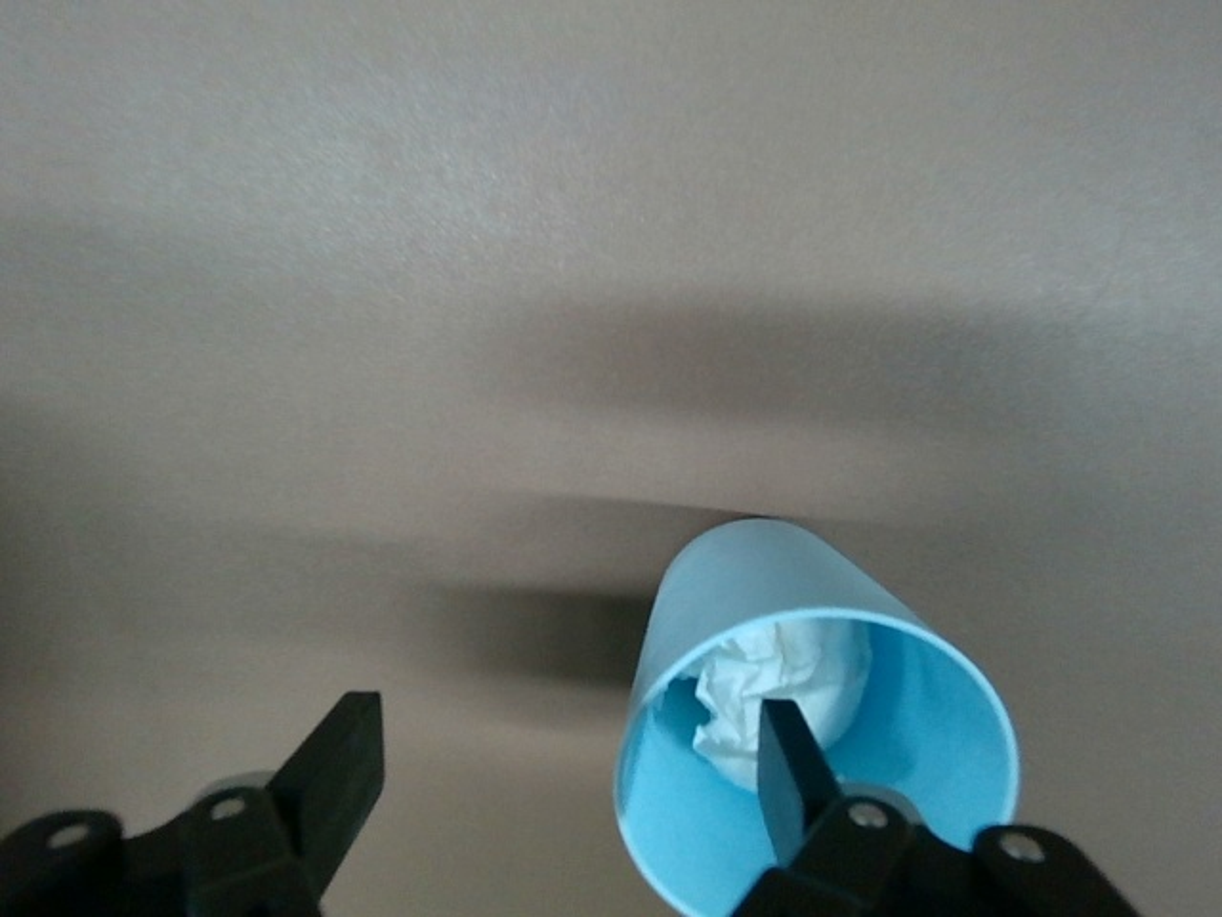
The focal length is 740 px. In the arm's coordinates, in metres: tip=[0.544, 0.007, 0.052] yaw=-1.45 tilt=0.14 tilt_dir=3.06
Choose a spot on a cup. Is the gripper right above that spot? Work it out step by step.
Cup: at (930, 734)
Spot straight below the gripper: (587, 631)
Gap right in the picture ≈ 0.082 m
Gap up in the picture ≈ -0.002 m
Picture right, in the arm's axes = (cos(yaw), sin(yaw)) = (cos(-1.45), sin(-1.45)) = (0.121, -0.993)
Picture up, in the arm's axes = (-sin(yaw), cos(yaw)) = (0.993, 0.121)
Move = gap right × picture right + gap up × picture up = 0.082 × (0.121, -0.993) + (-0.002) × (0.993, 0.121) = (0.008, -0.082) m
Goal = tip + move = (0.544, 0.007) + (0.008, -0.082) = (0.552, -0.075) m
Distance to move = √(0.008² + (-0.082)²) = 0.082 m
Lined up (within 0.02 m)? 0.082 ≥ 0.02, so no
